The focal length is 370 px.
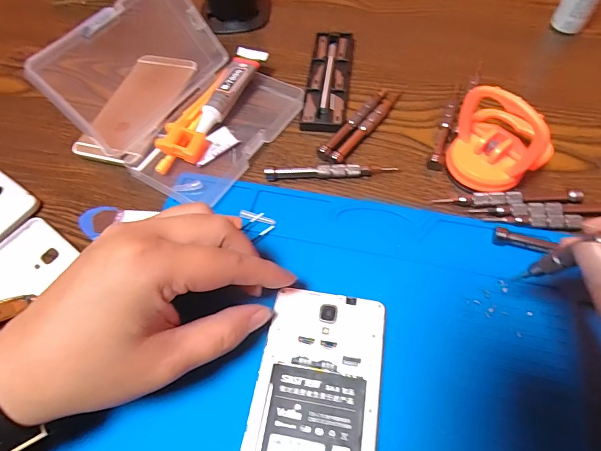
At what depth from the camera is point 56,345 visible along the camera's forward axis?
6.34 inches

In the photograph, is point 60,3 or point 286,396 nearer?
point 286,396

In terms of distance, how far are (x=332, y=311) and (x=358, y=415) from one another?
0.059 meters

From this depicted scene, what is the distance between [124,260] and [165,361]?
2.13 inches

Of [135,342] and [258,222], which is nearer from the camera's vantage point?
[135,342]

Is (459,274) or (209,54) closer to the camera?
(459,274)

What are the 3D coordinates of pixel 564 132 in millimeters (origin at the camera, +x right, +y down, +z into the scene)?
(219, -77, 310)

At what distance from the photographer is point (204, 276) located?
18.0 centimetres

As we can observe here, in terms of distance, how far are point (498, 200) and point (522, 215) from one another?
1.8cm

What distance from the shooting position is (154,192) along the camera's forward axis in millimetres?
298

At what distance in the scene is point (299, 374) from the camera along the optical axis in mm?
218

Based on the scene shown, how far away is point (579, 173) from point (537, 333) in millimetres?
140

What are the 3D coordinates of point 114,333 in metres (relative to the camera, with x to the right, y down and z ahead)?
(-0.083, 0.048, 0.165)

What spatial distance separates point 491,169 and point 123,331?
10.21 inches

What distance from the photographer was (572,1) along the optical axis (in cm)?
34.9

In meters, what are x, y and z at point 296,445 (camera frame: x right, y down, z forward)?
(-0.002, 0.120, 0.200)

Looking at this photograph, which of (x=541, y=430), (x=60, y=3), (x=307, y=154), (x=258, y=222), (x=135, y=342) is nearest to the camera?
(x=135, y=342)

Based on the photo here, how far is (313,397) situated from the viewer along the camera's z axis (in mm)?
213

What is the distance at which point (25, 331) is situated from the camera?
170 millimetres

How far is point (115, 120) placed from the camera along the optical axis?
1.093ft

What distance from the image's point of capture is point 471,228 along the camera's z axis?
26.1 cm

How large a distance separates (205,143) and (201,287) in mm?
171

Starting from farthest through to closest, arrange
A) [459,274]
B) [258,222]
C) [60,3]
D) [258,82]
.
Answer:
[60,3] > [258,82] > [258,222] > [459,274]
